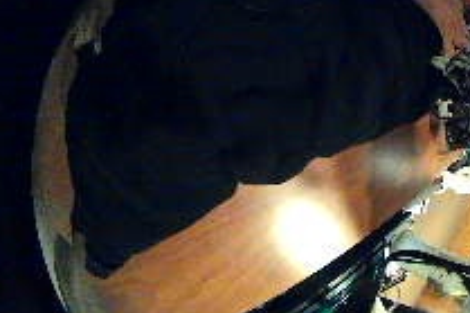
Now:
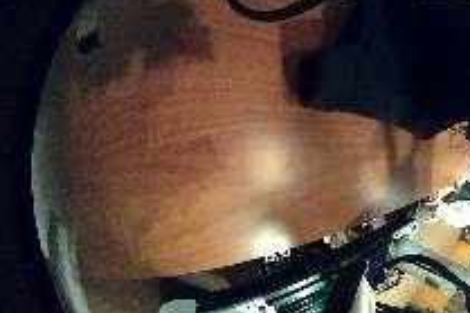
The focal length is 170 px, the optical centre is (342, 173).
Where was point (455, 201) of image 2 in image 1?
[462, 168]
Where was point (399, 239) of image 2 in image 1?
[395, 240]
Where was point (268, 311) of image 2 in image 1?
out of view
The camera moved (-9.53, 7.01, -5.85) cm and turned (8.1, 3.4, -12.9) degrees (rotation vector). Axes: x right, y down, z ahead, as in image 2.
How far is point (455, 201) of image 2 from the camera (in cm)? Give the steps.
Match in image 1: (462, 168)
Lens distortion: too large to triangulate
Depth by eye ≈ 104.9 cm
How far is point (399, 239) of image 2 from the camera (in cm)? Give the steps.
Match in image 1: (395, 240)
Lens distortion: too large to triangulate
Depth by eye ≈ 45.9 cm
